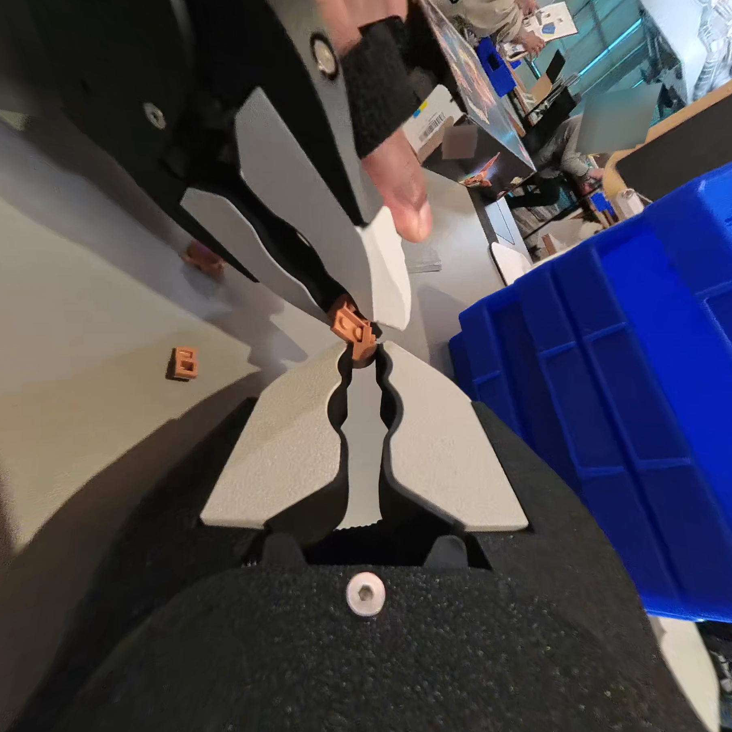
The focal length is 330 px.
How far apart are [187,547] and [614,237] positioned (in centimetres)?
26.1

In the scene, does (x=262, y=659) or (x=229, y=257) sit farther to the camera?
(x=229, y=257)

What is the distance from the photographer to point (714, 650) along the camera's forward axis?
45.6cm

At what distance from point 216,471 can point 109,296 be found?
4.28 inches

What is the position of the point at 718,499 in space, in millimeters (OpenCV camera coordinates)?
(162, 61, 149)

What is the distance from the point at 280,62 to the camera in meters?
0.07

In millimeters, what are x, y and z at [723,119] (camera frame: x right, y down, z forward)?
(453, -311, 412)

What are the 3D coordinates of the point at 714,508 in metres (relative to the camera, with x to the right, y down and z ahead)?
(0.157, 0.064, 0.146)

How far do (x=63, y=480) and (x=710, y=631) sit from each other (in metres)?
1.97

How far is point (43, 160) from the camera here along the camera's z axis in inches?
5.40

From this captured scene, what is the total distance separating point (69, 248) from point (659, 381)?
0.926ft

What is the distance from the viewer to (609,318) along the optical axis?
192mm

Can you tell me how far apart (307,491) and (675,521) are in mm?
188

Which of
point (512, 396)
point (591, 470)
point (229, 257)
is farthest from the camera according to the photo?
point (512, 396)

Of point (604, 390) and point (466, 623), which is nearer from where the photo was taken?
point (466, 623)

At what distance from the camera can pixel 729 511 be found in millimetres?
146

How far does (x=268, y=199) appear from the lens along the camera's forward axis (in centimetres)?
10.1

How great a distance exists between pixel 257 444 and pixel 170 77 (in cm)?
9.1

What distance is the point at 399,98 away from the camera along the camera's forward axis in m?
0.09

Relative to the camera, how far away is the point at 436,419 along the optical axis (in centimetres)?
8.9

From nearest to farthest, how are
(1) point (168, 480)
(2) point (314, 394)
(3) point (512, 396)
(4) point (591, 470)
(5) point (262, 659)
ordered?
(5) point (262, 659) < (1) point (168, 480) < (2) point (314, 394) < (4) point (591, 470) < (3) point (512, 396)

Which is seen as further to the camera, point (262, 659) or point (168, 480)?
point (168, 480)

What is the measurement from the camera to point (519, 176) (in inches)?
21.84
